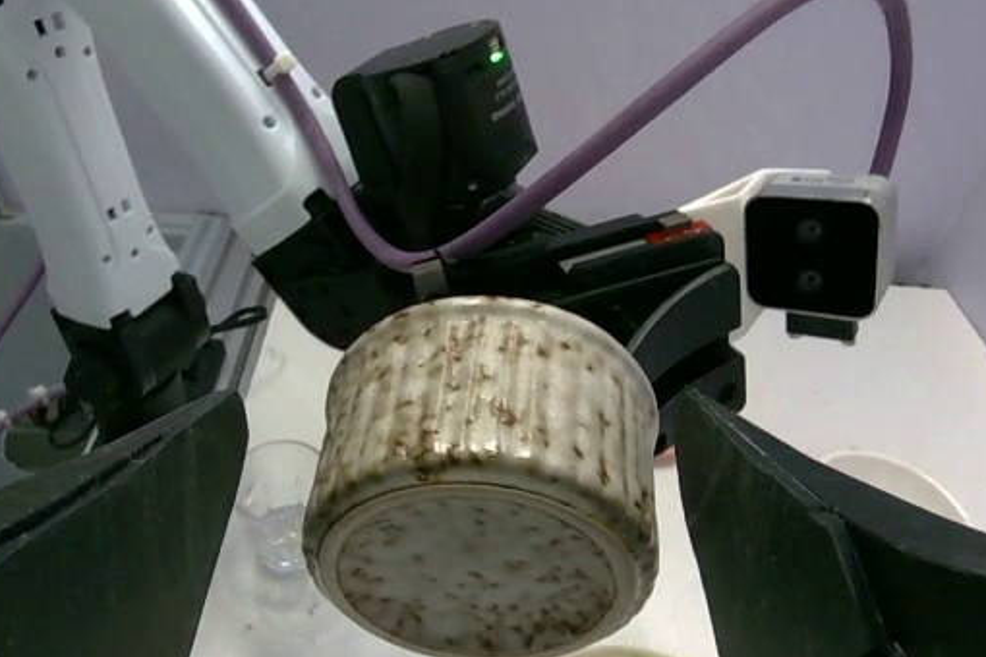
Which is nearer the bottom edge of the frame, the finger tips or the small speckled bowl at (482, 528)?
The small speckled bowl at (482, 528).

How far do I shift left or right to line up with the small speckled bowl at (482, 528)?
Right by 0.005 m.

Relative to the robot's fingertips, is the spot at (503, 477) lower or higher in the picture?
Lower.

